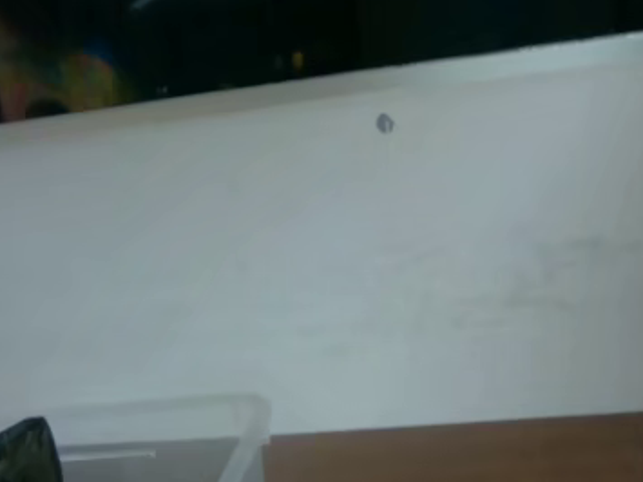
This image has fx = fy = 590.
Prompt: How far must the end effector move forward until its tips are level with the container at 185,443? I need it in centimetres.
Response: ~27.0 cm.

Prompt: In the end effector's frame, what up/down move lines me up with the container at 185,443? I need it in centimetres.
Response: Down: 26.2 cm.

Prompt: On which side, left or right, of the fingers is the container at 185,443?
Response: Left.

